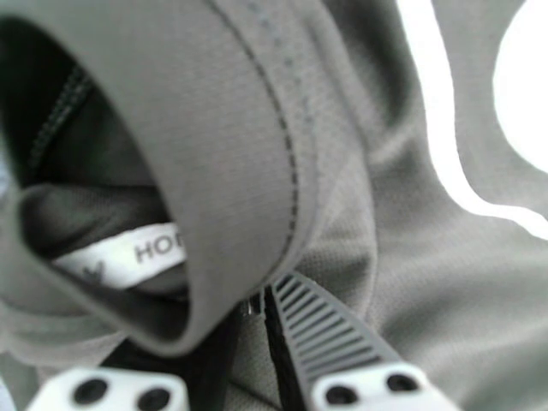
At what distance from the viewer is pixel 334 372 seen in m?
0.079

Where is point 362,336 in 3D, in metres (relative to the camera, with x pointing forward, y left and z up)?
(0.088, -0.020, -0.029)

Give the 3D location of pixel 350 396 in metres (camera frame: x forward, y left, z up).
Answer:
(0.073, -0.015, -0.036)

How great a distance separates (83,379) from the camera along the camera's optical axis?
0.072 metres

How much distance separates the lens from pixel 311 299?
0.101 meters

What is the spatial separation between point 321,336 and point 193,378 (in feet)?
0.097

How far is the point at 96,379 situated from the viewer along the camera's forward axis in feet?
0.238

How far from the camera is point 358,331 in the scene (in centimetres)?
9.0

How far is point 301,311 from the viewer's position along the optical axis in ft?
0.320

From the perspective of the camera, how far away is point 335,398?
0.073 meters

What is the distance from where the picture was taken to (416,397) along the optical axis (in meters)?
0.070

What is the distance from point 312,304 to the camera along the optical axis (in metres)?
0.099

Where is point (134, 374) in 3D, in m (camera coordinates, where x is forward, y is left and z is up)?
(0.074, 0.027, -0.032)

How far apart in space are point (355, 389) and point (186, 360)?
0.119 ft

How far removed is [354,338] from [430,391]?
0.066 ft
